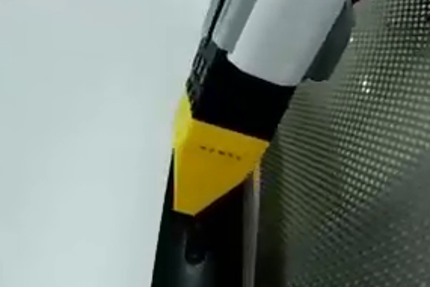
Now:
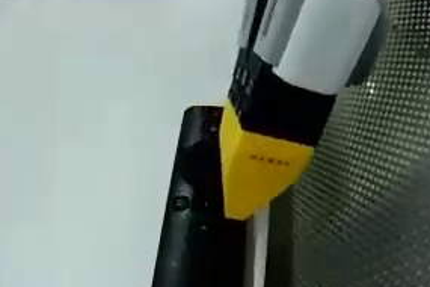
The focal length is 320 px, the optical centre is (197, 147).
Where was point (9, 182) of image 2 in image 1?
[4, 183]
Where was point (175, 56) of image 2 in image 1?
[169, 55]
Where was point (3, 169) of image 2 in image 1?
out of view
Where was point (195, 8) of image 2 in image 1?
[188, 6]
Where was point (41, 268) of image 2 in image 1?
[38, 270]
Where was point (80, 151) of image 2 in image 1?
[75, 152]
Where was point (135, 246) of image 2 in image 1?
[131, 247]
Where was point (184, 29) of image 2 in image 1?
[178, 27]
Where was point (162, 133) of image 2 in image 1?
[156, 133]
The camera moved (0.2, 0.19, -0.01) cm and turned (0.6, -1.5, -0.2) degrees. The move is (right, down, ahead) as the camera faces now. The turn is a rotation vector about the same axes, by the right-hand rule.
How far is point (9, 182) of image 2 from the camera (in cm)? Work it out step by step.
Same point in image 1: (4, 183)
Lens distortion: too large to triangulate
Depth ≈ 16.9 cm
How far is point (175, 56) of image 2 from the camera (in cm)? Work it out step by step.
Same point in image 1: (169, 55)
Lens distortion: small
Without the rotation = (169, 55) rotated by (-0.6, 1.5, 0.2) degrees = (178, 59)
Shift in x = 178 - 175 = 3 px, too small to triangulate
Depth ≈ 24.3 cm
